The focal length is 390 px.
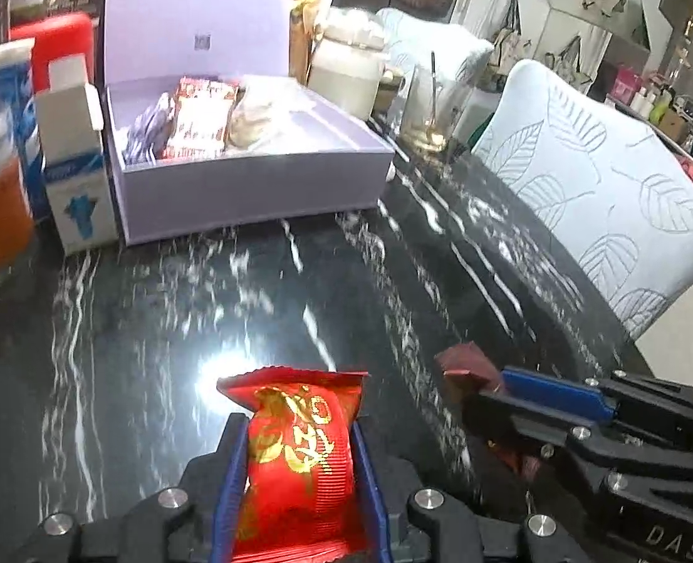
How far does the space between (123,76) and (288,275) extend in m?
0.306

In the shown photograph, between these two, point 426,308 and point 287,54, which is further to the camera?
point 287,54

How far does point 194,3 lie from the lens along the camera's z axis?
33.2 centimetres

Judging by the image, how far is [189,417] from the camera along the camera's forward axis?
0.541ft

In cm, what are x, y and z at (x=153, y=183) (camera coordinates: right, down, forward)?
(-12.1, -6.7, 22.1)

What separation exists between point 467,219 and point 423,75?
0.222m

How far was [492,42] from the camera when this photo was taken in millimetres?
1774

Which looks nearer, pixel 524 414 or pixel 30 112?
pixel 524 414

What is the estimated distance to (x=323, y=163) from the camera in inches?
11.36

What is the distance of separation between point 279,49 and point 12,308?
1.351 feet

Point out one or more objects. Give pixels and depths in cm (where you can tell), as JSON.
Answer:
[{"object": "wall", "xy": [683, 43]}, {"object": "red packet", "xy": [299, 479], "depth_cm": 8.7}]

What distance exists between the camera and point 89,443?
137 millimetres

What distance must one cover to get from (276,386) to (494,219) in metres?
0.381

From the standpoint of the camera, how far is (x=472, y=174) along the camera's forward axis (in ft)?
1.673

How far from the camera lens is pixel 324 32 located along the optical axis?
1.392 feet

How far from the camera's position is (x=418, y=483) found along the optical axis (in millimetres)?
80

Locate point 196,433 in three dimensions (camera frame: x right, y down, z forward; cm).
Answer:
(-7.0, 7.1, 16.0)

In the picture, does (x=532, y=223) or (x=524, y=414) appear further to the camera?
(x=532, y=223)
